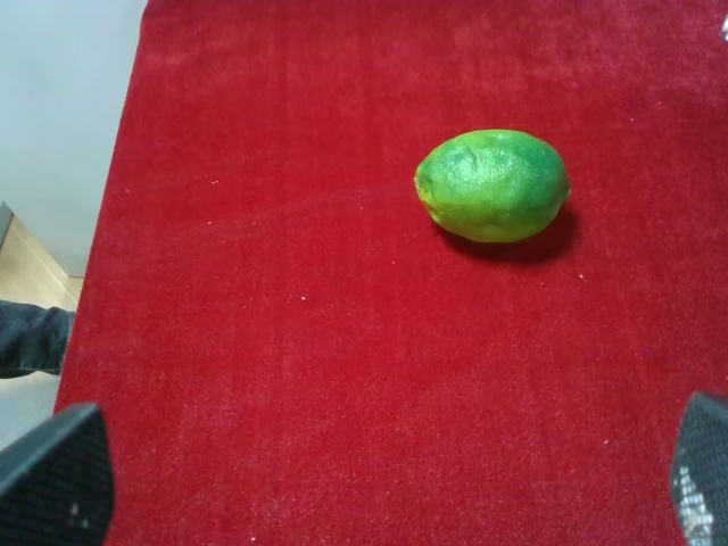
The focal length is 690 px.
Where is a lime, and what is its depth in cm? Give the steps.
Location: (491, 185)
Opposite edges: (415, 186), (570, 186)
Size in the image = 570 - 415 = 155 px
True size ~ 8.3 cm
Depth = focal length * true size / size in the image = 690 * 8.3 / 155 = 36.9 cm
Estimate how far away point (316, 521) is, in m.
0.328
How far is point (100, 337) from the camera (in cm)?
38.2
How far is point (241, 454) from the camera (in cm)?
34.6
